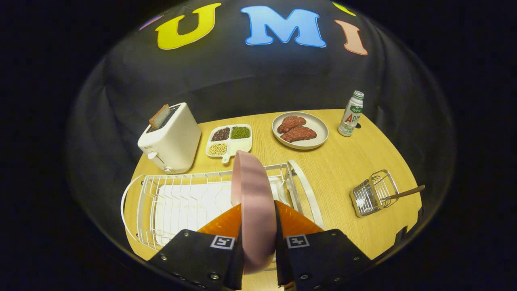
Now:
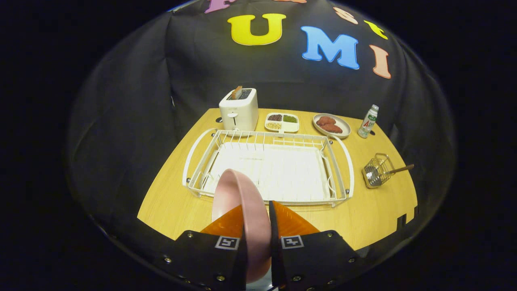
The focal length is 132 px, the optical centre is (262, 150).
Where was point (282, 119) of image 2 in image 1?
[230, 134]
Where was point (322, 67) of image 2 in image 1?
[275, 51]
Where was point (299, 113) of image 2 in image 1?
[255, 118]
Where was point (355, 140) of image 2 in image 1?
[335, 142]
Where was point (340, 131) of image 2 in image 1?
[313, 135]
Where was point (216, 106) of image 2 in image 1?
hidden
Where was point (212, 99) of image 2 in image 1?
hidden
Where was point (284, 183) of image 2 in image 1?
hidden
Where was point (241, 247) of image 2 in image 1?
on the gripper
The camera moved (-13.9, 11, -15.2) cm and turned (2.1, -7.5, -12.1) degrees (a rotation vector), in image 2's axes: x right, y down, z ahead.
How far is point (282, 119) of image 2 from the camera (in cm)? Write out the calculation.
Match in image 1: (230, 134)
Lens distortion: too large to triangulate
Depth by eye ≈ 63.2 cm
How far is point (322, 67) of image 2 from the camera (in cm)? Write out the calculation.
Match in image 1: (275, 51)
Lens distortion: too large to triangulate
Depth by eye ≈ 54.4 cm
